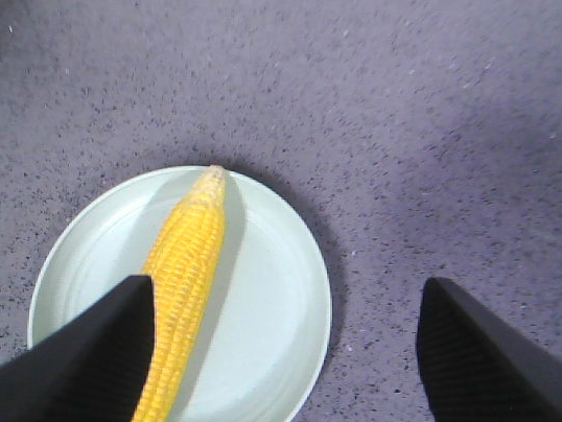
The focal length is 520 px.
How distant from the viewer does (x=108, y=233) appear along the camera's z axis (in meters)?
0.368

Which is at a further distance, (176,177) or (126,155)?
(126,155)

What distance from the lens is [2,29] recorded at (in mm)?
456

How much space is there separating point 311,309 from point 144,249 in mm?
125

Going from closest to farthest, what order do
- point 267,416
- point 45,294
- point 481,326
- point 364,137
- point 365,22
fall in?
point 481,326 → point 267,416 → point 45,294 → point 364,137 → point 365,22

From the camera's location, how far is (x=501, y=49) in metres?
0.416

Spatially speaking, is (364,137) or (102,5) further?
(102,5)

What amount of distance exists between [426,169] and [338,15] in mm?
159

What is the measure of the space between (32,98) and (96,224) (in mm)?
143

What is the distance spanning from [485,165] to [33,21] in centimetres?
40.3

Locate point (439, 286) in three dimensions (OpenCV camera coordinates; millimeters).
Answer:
(34, 16, 112)

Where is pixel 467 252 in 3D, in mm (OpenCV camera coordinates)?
(131, 29, 363)

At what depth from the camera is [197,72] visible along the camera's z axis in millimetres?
427

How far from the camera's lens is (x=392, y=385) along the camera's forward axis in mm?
337

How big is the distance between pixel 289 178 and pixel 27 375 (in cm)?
32.3

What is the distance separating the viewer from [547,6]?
0.427 metres

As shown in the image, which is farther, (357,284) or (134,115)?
(134,115)

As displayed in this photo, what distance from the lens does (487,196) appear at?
1.233ft

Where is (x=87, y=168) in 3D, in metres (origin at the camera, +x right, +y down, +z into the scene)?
(-0.151, -0.033, 0.404)

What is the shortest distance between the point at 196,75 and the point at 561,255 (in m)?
0.310

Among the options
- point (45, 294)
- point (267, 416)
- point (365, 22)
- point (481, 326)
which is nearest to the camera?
point (481, 326)

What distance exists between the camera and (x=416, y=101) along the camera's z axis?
0.405 m

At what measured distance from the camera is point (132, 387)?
0.108 metres
